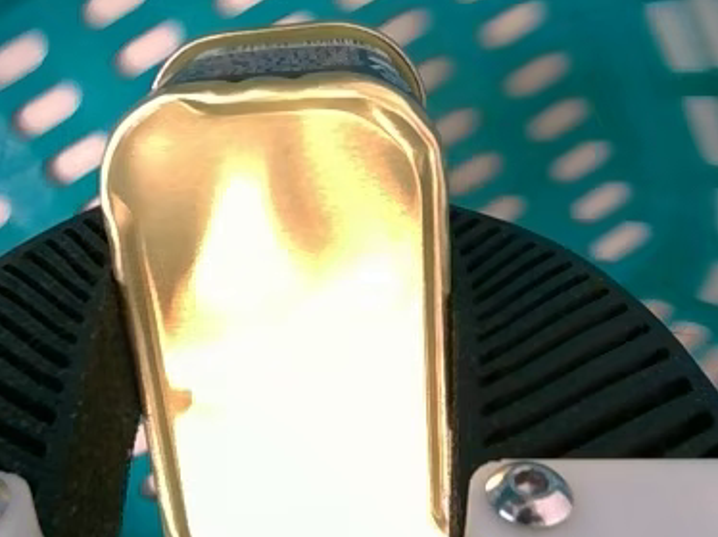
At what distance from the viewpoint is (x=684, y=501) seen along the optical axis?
68 mm

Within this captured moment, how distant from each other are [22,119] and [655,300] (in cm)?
22.4

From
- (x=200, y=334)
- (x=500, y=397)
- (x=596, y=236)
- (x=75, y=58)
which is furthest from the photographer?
(x=596, y=236)

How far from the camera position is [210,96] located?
0.325 feet

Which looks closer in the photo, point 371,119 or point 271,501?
point 371,119

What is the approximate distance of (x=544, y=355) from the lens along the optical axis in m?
0.10

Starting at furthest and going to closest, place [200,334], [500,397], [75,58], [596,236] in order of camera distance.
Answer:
[596,236]
[75,58]
[200,334]
[500,397]

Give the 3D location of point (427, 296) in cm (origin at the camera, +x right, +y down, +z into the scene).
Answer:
(1.0, 0.4, 10.9)

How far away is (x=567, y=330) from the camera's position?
9.9cm

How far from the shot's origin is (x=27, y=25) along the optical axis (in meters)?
0.23

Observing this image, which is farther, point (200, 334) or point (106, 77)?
point (106, 77)

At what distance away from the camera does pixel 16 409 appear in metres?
0.09

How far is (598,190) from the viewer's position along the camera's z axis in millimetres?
277

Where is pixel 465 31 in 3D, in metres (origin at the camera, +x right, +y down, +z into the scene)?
(0.037, -0.082, 0.252)

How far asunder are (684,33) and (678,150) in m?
0.05

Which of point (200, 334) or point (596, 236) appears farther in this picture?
point (596, 236)

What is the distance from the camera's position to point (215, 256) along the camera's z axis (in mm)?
107

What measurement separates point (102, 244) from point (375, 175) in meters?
0.04

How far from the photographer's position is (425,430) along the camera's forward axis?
0.12 metres

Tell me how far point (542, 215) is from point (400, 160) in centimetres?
18.4

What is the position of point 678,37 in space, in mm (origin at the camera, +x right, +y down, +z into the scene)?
(103, -75, 237)
